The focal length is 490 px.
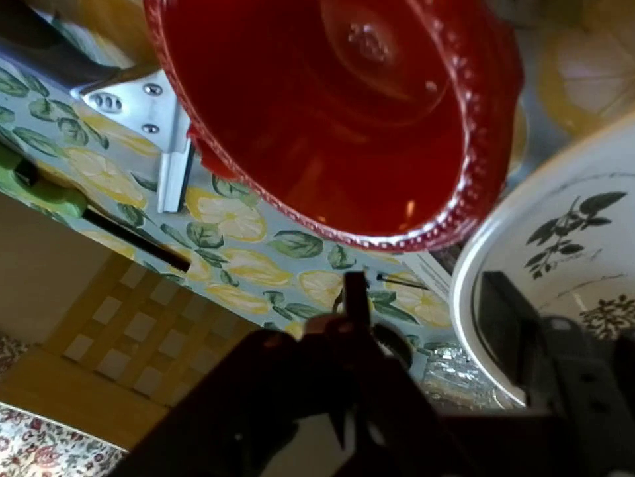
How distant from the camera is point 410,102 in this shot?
200mm

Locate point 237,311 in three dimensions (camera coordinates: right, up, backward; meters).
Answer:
(-0.095, -0.088, -0.587)

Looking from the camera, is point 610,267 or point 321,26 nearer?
point 321,26

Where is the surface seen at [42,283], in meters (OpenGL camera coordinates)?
(-0.645, -0.105, -1.172)

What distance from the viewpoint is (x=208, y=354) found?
78.9 centimetres

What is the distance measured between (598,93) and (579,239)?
0.203ft

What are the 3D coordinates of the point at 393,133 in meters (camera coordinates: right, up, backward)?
(0.033, 0.045, -0.205)

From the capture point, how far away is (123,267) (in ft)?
2.53

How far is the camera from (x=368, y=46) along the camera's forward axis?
19.2 centimetres

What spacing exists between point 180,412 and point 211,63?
13.9 cm

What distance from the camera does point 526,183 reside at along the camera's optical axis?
0.13 metres

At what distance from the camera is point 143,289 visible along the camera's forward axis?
773mm

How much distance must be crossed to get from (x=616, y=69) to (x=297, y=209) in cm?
13.0

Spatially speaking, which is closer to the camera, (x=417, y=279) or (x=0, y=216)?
(x=417, y=279)

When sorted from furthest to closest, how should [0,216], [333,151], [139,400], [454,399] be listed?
[0,216], [139,400], [454,399], [333,151]

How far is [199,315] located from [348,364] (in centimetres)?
72.6

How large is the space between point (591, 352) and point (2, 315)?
1314mm

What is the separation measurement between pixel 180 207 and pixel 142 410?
46.2cm

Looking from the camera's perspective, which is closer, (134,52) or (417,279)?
(134,52)

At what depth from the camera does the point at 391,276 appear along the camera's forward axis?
360 millimetres

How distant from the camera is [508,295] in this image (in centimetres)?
14.5

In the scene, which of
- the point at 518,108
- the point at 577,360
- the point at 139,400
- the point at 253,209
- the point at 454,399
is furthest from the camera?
the point at 139,400

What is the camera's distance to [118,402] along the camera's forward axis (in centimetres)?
73.2
